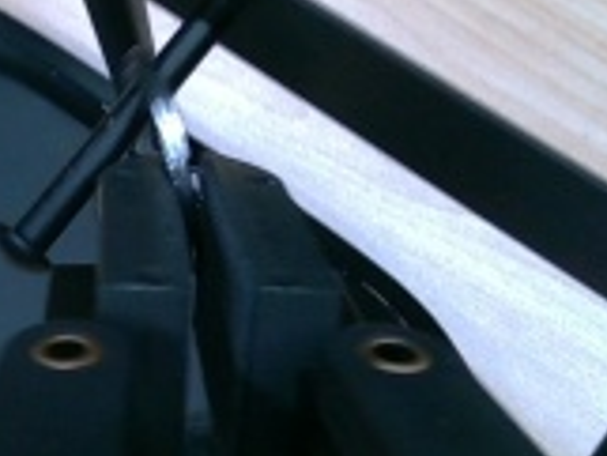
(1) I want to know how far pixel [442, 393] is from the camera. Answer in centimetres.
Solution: 7.3
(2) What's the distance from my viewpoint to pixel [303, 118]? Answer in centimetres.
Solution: 29.9
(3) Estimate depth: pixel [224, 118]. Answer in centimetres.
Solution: 29.7
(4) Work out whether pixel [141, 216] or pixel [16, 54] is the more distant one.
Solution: pixel [16, 54]
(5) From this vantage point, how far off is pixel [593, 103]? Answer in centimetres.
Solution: 31.1
